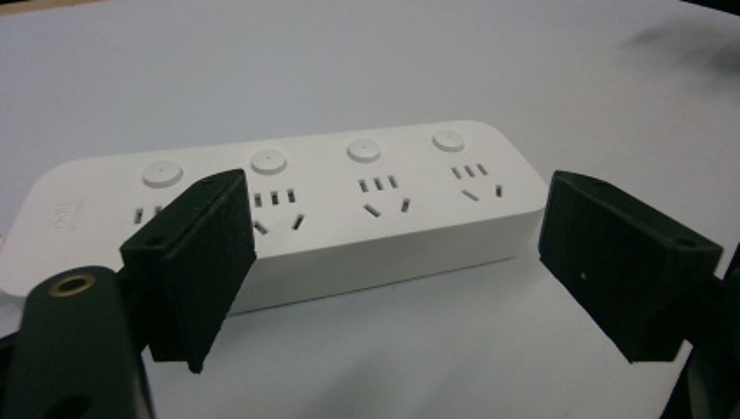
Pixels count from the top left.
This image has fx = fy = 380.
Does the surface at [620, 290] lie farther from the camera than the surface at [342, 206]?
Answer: no
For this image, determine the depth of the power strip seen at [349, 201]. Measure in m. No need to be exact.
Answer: approx. 0.15 m
